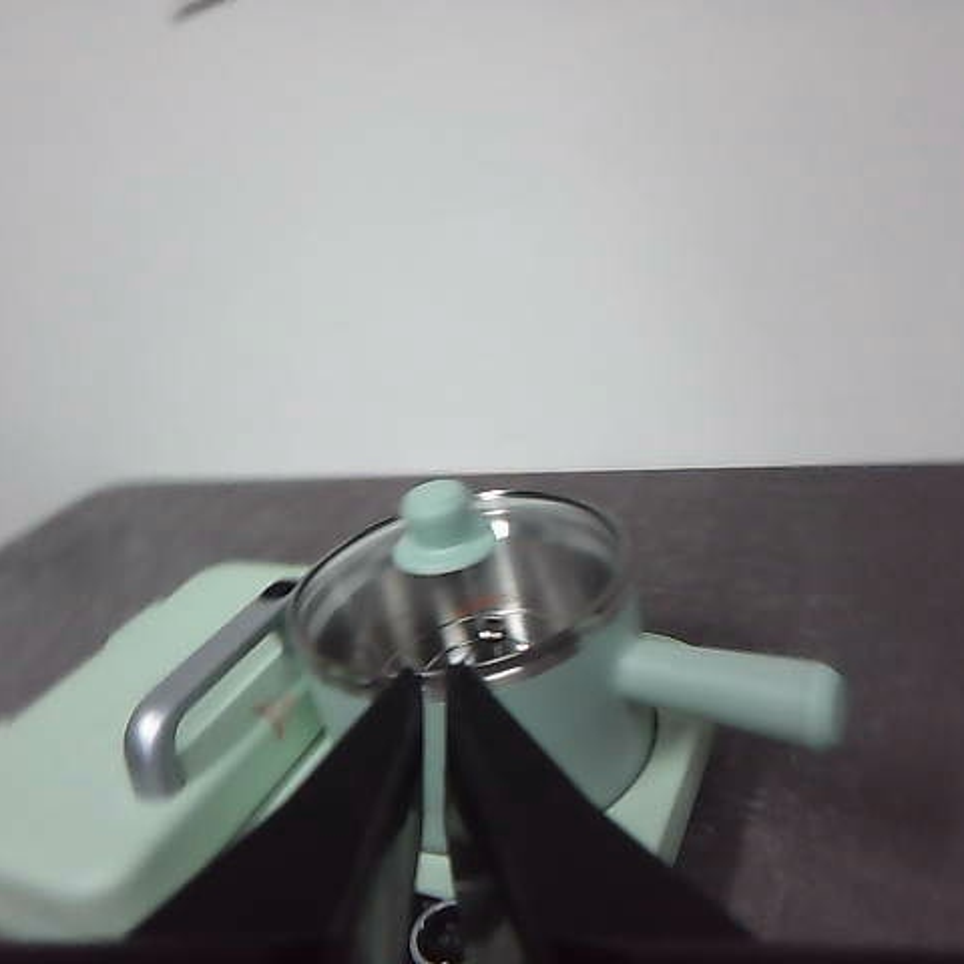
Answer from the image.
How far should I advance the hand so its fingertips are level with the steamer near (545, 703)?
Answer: 19.3 cm
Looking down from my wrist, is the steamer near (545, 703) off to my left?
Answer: no
